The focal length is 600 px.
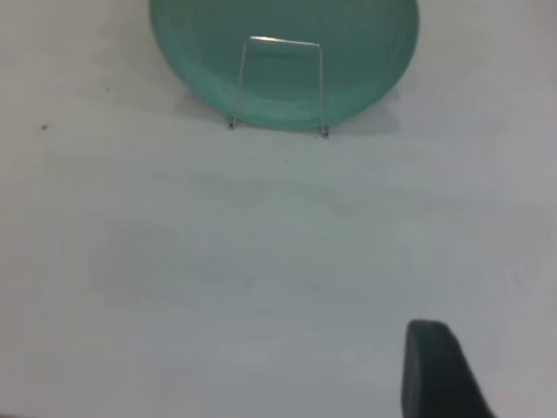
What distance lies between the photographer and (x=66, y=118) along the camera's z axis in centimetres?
54.0

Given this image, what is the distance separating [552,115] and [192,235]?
0.352 meters

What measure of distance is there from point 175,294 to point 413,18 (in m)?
0.290

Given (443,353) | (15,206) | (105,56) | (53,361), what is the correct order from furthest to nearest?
(105,56) > (15,206) > (53,361) > (443,353)

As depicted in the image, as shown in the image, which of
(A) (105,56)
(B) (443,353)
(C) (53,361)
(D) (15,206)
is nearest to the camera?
(B) (443,353)

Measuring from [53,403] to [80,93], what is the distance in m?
0.281

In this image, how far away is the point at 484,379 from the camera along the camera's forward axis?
0.436m

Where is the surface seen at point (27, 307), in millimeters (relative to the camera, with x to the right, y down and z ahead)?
(-186, 73, 446)

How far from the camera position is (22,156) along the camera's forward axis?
51.6 centimetres

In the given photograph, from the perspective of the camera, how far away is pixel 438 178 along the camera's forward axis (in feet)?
1.725

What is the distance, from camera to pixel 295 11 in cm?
52.1

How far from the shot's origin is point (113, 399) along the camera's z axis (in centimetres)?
41.5

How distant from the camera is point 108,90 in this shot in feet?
1.834

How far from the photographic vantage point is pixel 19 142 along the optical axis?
524 millimetres

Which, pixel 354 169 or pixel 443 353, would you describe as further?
pixel 354 169

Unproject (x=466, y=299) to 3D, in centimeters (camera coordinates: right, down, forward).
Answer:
(14.5, 7.0, 46.8)

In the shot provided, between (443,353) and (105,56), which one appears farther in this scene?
(105,56)

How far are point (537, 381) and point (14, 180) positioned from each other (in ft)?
1.432

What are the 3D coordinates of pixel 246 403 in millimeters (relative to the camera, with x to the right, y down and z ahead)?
(-22, 135, 418)

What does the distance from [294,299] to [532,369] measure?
0.179 metres

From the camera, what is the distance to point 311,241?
1.600 feet

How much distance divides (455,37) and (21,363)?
19.57 inches

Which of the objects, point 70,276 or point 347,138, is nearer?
point 70,276
